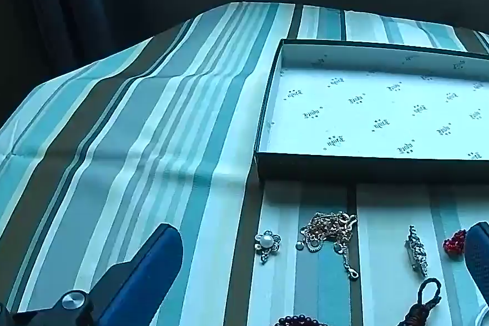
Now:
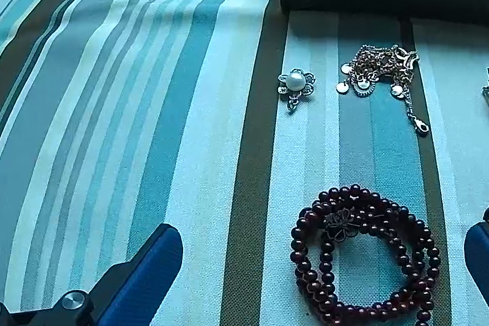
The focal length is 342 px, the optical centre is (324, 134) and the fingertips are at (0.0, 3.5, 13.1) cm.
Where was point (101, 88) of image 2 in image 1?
[125, 231]
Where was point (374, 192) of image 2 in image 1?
[314, 320]
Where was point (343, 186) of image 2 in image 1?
[295, 315]
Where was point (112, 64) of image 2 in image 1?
[133, 211]
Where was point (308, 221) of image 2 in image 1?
out of view
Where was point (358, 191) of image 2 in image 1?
[304, 319]
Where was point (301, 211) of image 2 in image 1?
out of view
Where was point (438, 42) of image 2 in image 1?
[375, 204]
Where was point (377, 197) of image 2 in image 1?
[316, 323]
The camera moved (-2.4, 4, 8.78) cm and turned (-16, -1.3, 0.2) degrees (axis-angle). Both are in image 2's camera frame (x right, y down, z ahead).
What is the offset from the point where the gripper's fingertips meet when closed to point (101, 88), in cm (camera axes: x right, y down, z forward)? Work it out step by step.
Same point in image 1: (125, 231)
Lens distortion: too large to triangulate
Depth: about 18.8 cm
Right of the camera: about -14.6 cm
Down from the camera: about -3.0 cm
From the fingertips = (right, down, depth) - fingertips = (-14.6, -3.0, 18.8) - (0.0, 3.5, 13.1) = (-14.6, -6.5, 5.7) cm
Is that point where the fingertips would close? no
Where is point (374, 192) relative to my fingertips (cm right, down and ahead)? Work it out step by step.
Same point in image 1: (314, 320)
Lens distortion: large, but it mostly cancels out here
With the camera's turn undone = (314, 320) rotated by (16, 1.3, -0.2) degrees = (323, 210)
Disparity in x = 323 - 374 = -51 px
Pixels from centre = 323 - 324 = -1 px
Depth = (focal length * move right - pixels from centre * move ahead) / disparity = (342 * (-2.4) - (-1) * 8.78) / (-51) = (-820.8 - (-8.78)) / (-51) = -812.02 / (-51) = 15.9 cm
Right of the camera = (x - centre x) * depth / focal length = (374 - 324) * 15.9 / 342 = 2.3 cm
Down from the camera = (y - centre y) * depth / focal length = (192 - 134) * 15.9 / 342 = 2.7 cm
From the fingertips = (right, down, depth) - fingertips = (2.3, 2.7, 15.9) - (0.0, 3.5, 13.1) = (2.3, -0.8, 2.8) cm
Is that point where the fingertips would close? no
